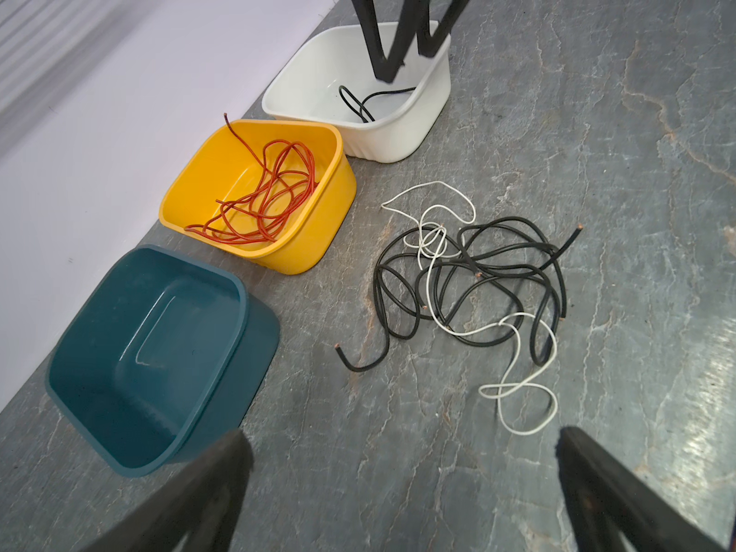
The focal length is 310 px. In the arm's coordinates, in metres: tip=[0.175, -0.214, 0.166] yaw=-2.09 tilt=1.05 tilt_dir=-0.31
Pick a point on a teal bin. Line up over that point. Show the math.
Teal bin: pixel (168, 346)
Where the gripper would land: (468, 464)
Gap right in the picture ≈ -0.338 m
Gap up in the picture ≈ 0.120 m
Picture right, in the arm's axes = (cos(yaw), sin(yaw)) = (cos(-2.09), sin(-2.09)) = (-0.496, -0.868)
Picture up, in the arm's axes = (-sin(yaw), cos(yaw)) = (0.868, -0.496)
Move = gap right × picture right + gap up × picture up = -0.338 × (-0.496, -0.868) + 0.120 × (0.868, -0.496) = (0.272, 0.234) m
Goal = tip + move = (0.175, -0.214) + (0.272, 0.234) = (0.447, 0.020) m
Length of the move = √(0.272² + 0.234²) = 0.359 m
Lined up before the move (within 0.02 m)? 0.359 ≥ 0.02, so no
